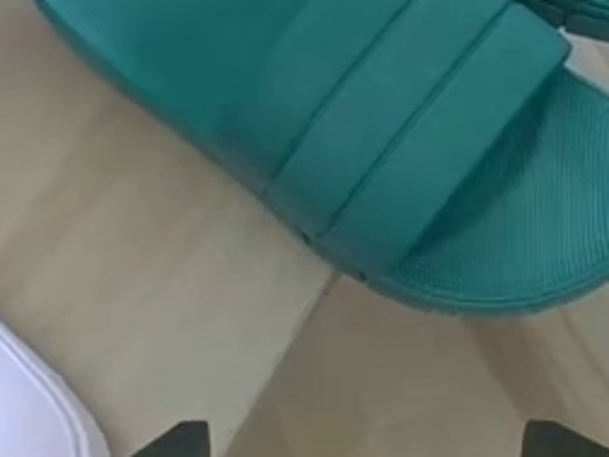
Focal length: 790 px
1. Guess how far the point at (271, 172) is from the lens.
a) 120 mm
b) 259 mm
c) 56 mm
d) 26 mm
b
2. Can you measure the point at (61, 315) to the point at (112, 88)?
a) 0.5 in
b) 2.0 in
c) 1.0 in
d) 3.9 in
d
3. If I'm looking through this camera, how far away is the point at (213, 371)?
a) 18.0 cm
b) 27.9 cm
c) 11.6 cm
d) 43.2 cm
b
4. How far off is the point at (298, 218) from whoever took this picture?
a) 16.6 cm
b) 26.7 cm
b
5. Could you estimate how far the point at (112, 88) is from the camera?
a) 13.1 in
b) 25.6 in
a
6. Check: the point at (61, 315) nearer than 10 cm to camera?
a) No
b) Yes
a
